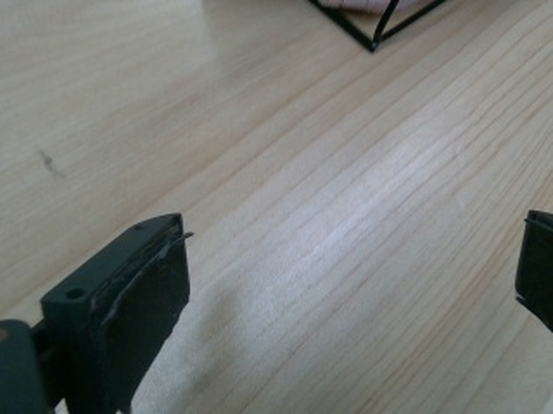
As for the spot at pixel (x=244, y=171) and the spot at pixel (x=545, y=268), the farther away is the spot at pixel (x=244, y=171).
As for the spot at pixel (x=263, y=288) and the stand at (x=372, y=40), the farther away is the stand at (x=372, y=40).
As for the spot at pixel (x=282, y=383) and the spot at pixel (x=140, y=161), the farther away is the spot at pixel (x=140, y=161).
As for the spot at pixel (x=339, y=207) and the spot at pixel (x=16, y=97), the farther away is the spot at pixel (x=16, y=97).
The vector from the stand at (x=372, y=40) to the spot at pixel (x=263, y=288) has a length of 12.5 cm.
